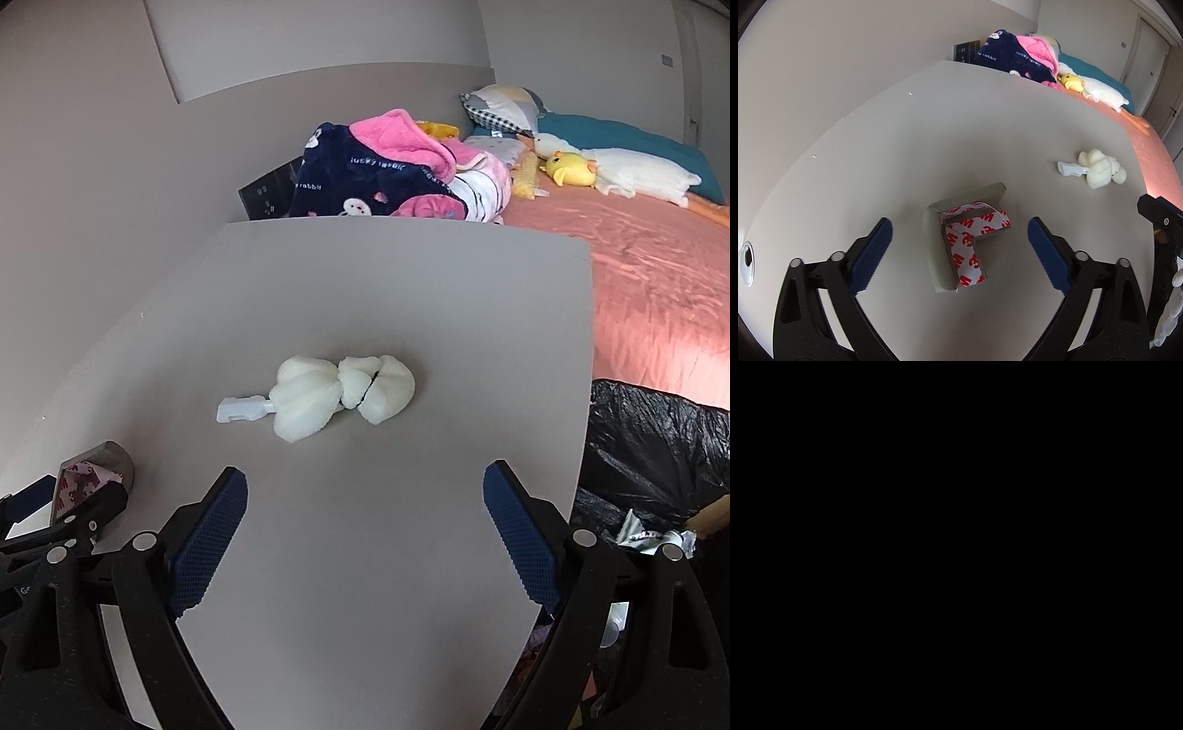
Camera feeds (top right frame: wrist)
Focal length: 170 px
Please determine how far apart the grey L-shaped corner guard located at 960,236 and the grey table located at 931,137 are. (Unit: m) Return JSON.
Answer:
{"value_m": 0.117}
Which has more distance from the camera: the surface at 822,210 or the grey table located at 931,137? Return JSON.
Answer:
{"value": "grey table located at 931,137"}
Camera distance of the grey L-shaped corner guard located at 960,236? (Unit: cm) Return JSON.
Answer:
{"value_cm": 11.2}
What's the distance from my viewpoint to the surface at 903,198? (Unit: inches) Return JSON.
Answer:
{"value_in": 5.5}
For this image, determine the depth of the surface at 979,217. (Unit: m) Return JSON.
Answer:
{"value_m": 0.120}
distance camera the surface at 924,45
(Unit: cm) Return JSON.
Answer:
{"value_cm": 28.6}
